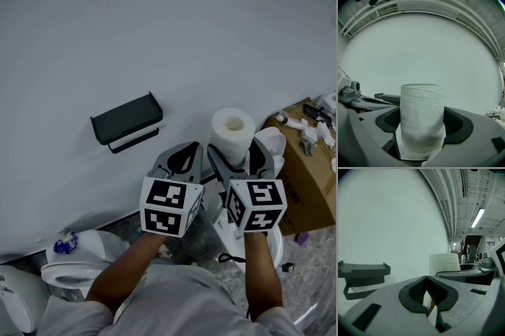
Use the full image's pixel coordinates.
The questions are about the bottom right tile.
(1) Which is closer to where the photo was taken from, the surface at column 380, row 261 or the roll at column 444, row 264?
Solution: roll at column 444, row 264
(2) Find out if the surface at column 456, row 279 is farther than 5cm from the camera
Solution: Yes.
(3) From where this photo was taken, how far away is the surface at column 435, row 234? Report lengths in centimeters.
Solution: 79.2
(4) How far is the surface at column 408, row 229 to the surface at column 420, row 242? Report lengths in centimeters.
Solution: 16.0
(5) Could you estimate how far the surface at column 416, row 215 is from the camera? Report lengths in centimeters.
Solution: 37.0
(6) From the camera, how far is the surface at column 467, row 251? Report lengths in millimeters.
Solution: 2808
